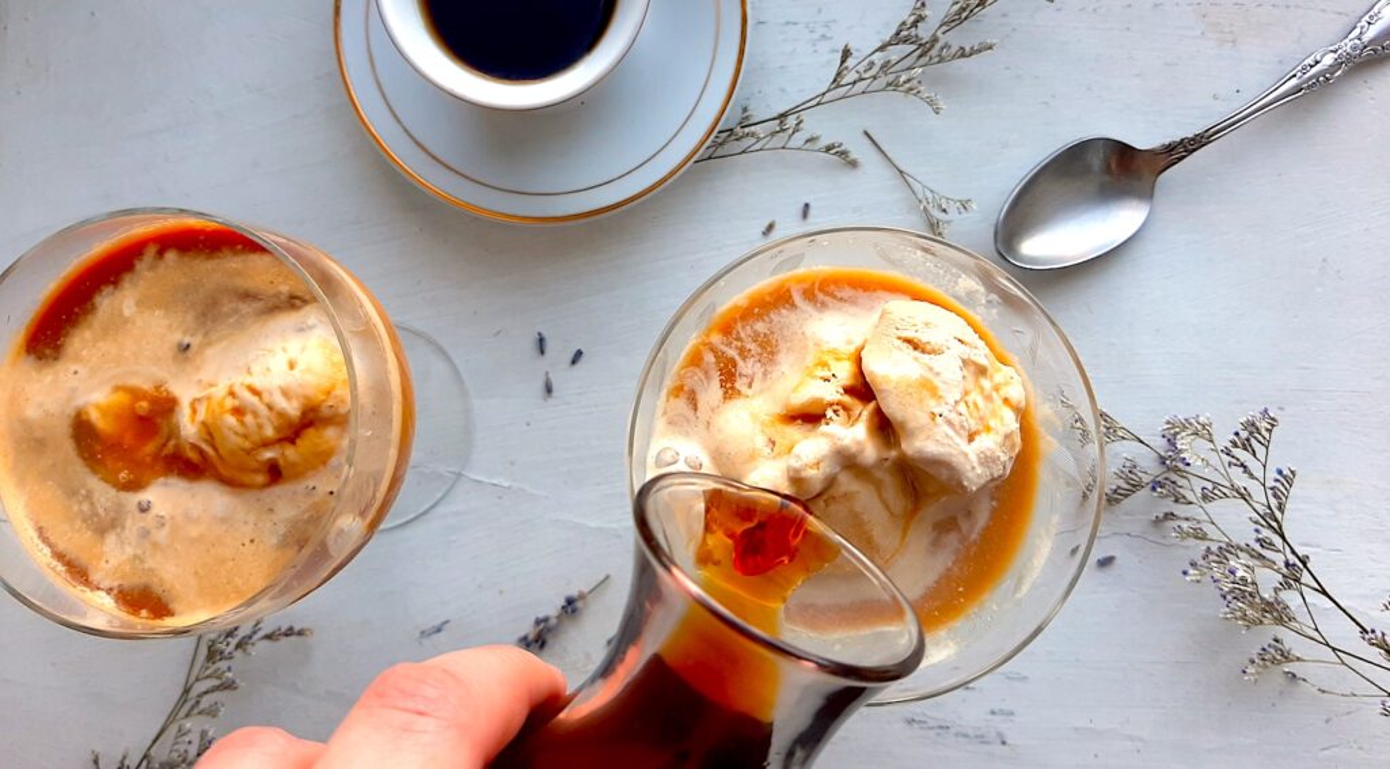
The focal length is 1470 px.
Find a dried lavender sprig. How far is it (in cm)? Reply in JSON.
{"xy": [204, 696], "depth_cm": 41.2}
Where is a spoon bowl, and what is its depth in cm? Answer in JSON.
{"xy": [1078, 204], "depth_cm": 40.9}
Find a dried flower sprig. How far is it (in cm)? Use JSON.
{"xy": [927, 196], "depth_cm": 41.1}
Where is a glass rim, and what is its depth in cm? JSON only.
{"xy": [992, 276], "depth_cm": 36.7}
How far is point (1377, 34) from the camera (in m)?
0.408
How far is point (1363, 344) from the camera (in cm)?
41.4
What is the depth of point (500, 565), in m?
0.411
